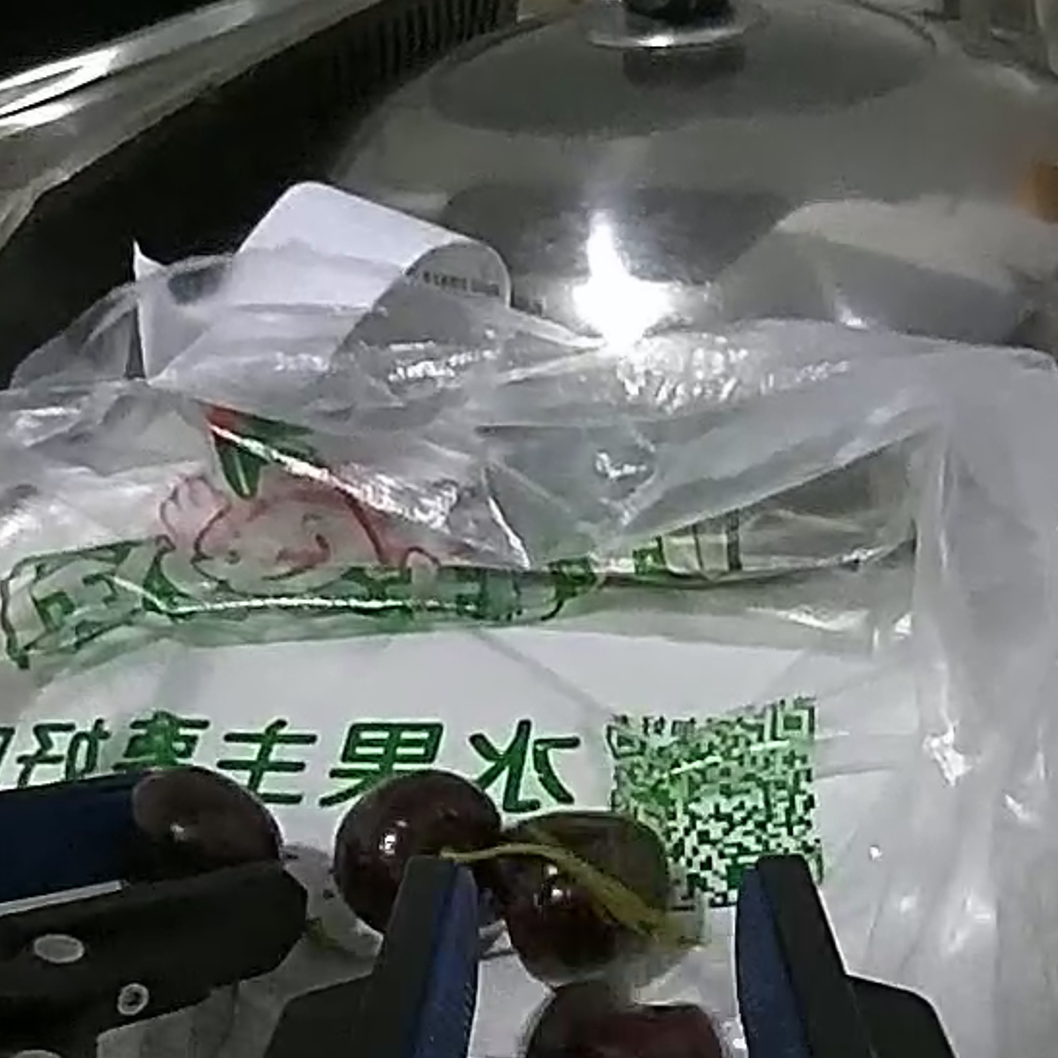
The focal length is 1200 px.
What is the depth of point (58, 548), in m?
0.264
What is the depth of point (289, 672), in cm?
25.0
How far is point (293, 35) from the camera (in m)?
0.368
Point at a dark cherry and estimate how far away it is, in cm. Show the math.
Position in the image: (409, 817)
Endpoints: (336, 888), (472, 786)
Size in the image = sqrt((472 - 336)**2 + (888 - 786)**2) = 170 px
Real size ~ 2.8 cm
Depth = focal length * real size / size in the image = 1200 * 2.8 / 170 = 19.8 cm
